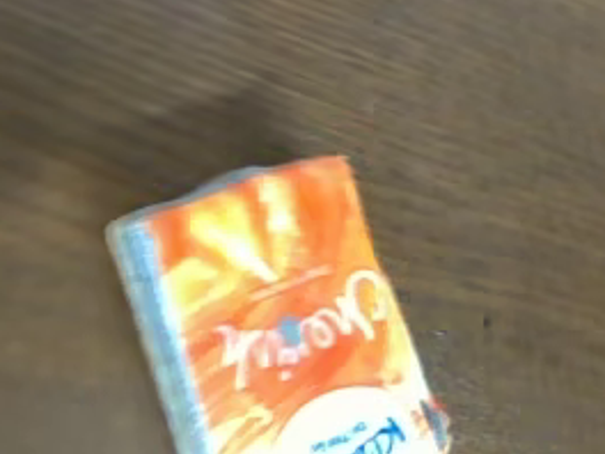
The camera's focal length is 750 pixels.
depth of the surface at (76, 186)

0.169 m from the camera.

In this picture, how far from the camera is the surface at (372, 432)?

Around 0.160 m.

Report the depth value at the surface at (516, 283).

Estimated at 0.210 m.

